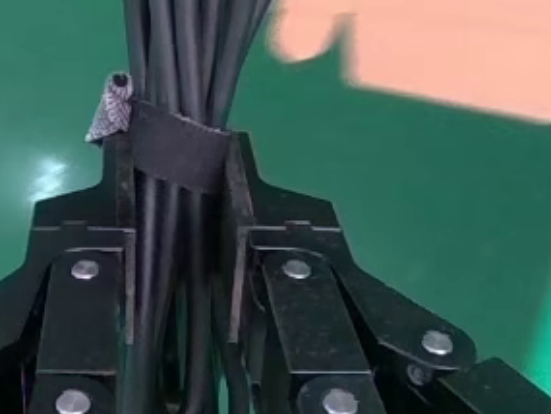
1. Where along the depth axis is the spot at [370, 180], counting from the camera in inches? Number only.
23
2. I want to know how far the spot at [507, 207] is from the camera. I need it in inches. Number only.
21
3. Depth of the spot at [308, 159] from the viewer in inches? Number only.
24
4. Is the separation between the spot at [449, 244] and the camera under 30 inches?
yes
